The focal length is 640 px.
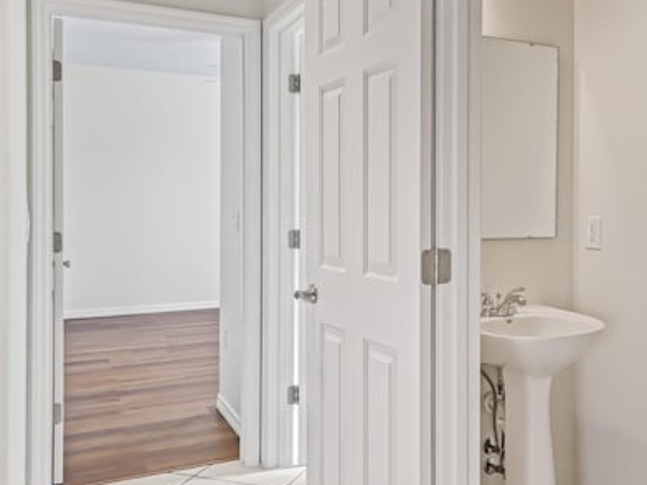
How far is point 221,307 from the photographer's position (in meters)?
4.04

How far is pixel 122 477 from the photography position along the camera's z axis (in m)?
3.08

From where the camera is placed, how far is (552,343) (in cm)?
197

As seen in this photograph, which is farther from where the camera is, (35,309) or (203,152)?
(203,152)

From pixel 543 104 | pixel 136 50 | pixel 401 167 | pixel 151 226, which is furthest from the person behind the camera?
pixel 151 226

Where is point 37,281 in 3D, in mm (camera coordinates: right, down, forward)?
(-1162, 155, 2784)

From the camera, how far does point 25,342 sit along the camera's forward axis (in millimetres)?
2701

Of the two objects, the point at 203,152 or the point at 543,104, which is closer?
the point at 543,104

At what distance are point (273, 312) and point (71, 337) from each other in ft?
12.2

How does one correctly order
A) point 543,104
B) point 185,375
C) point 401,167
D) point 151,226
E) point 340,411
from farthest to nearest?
point 151,226 → point 185,375 → point 543,104 → point 340,411 → point 401,167

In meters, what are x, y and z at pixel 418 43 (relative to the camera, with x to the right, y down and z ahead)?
(0.23, -0.49, 1.56)

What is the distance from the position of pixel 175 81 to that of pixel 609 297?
612cm

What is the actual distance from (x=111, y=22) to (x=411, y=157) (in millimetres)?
1947

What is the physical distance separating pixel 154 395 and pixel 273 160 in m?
2.04

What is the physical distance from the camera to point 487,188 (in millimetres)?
2347

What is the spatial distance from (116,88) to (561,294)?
19.5 ft

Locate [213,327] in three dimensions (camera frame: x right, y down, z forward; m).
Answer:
(-1.06, 0.83, 6.49)

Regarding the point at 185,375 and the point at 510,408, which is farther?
the point at 185,375

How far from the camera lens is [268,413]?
3115 millimetres

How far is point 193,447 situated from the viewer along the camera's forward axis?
134 inches

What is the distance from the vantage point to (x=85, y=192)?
7130 mm

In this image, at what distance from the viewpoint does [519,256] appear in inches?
95.6

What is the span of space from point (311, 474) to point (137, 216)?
222 inches
